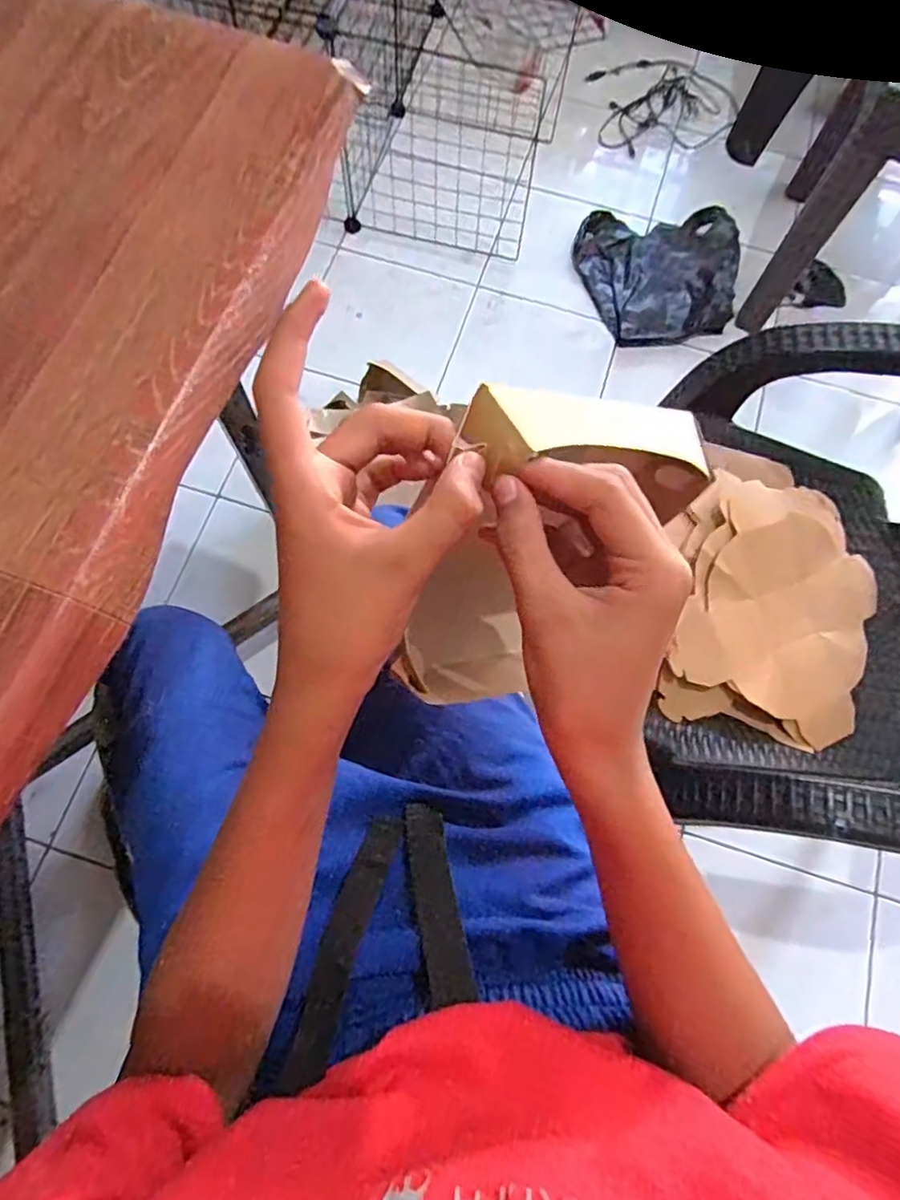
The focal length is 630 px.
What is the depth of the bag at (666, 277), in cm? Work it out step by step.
Opposite edges: (571, 261), (740, 261)
Real span ≈ 34.9 cm
Span in pixels = 740 - 571 = 169 px
Distance = focal length * real span / span in pixels = 630 * 34.9 / 169 = 130.1 cm
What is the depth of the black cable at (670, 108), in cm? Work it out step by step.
Opposite edges: (599, 128), (737, 114)
Real span ≈ 32.3 cm
Span in pixels = sqrt((737 - 599)^2 + (128 - 114)^2) = 139 px
Distance = focal length * real span / span in pixels = 630 * 32.3 / 139 = 146.4 cm
